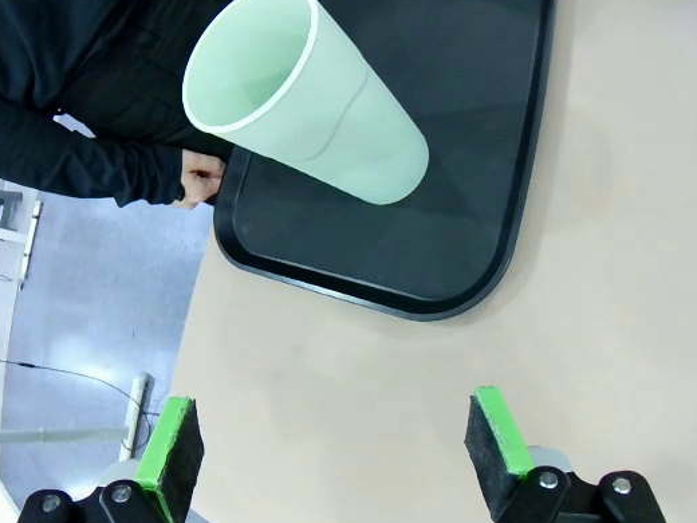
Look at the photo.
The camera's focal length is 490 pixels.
Prompt: Estimate the camera's range to the point at <676, 196>.
1: 56.7 cm
2: 37.2 cm
3: 24.4 cm
Response: 3: 24.4 cm

Prompt: Can you tell how far the tumbler @ <310, 93> is from the camera?
1: 12.1 cm
2: 6.8 cm
3: 3.9 cm
4: 21.3 cm
Response: 4: 21.3 cm

Prompt: Range to the point at <186, 31>?
1: 46.9 cm
2: 67.8 cm
Response: 1: 46.9 cm

Prompt: the point at <85, 457> or the point at <94, 436> nearer to camera
1: the point at <85, 457>
2: the point at <94, 436>
Response: 2: the point at <94, 436>

Prompt: Which is the far one, the point at <8, 85> or the point at <658, 267>?
1: the point at <8, 85>
2: the point at <658, 267>
Response: 1: the point at <8, 85>

Prompt: How far apart, point to point, are the point at <658, 267> and the tumbler @ <310, 93>?
1: 10.1 cm
2: 99.0 cm
3: 21.7 cm
4: 46.3 cm
Response: 3: 21.7 cm

Prompt: Under 20 cm from the camera, the point at <658, 345>?
1: No
2: Yes
Response: 1: No

